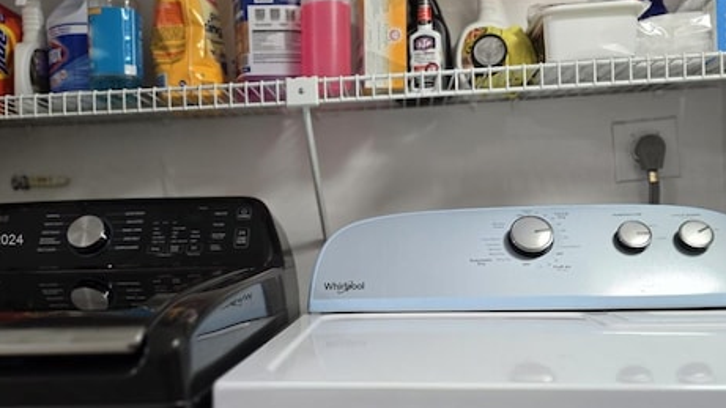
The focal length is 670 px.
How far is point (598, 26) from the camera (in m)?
1.053
